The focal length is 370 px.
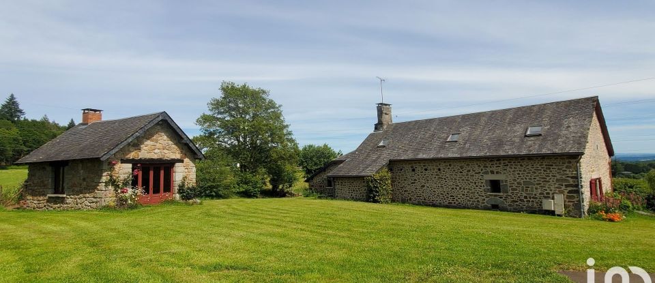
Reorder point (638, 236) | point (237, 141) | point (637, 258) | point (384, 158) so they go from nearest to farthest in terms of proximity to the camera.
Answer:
point (637, 258) → point (638, 236) → point (384, 158) → point (237, 141)

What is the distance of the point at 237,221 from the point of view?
11.8m

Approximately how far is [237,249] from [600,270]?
654 centimetres

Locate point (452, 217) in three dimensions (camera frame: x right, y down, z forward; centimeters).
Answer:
(458, 280, 1366)

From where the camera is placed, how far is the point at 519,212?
1745 cm

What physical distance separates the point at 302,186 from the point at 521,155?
25.0 meters

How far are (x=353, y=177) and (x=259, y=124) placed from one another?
514 inches

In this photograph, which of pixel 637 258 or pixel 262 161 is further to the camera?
pixel 262 161

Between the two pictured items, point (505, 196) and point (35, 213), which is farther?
point (505, 196)

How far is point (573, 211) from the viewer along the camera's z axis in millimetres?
16000

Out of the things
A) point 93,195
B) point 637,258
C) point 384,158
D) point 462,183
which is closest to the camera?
point 637,258

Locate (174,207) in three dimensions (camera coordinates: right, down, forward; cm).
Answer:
(-650, 281, 1584)

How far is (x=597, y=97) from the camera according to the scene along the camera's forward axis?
1841cm

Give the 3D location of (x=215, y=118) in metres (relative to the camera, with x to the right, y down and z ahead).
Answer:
(-10.17, -2.12, 34.03)

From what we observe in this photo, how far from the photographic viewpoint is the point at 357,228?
34.3 feet

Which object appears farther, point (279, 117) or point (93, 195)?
point (279, 117)

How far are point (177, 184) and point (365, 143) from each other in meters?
13.7

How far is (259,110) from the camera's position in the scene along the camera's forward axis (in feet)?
113

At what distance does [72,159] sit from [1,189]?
494 cm

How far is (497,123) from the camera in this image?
2098 centimetres

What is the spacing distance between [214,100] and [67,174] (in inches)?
721

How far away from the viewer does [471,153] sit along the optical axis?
1938 centimetres

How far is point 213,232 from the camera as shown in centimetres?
981
